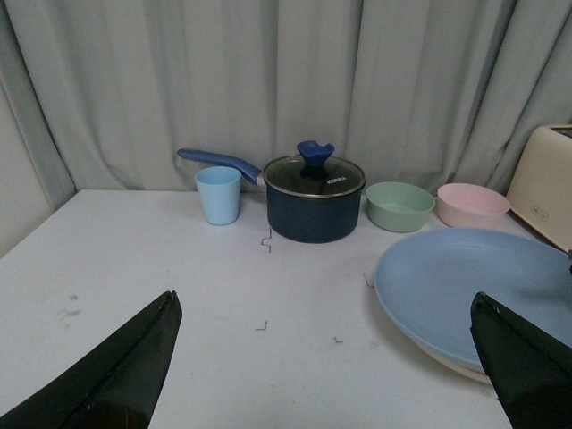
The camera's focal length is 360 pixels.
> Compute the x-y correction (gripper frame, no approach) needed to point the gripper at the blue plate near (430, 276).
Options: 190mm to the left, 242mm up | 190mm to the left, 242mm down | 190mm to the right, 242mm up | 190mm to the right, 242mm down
190mm to the right, 242mm down
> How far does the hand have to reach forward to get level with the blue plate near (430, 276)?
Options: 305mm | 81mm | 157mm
305mm
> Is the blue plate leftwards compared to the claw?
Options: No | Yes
No
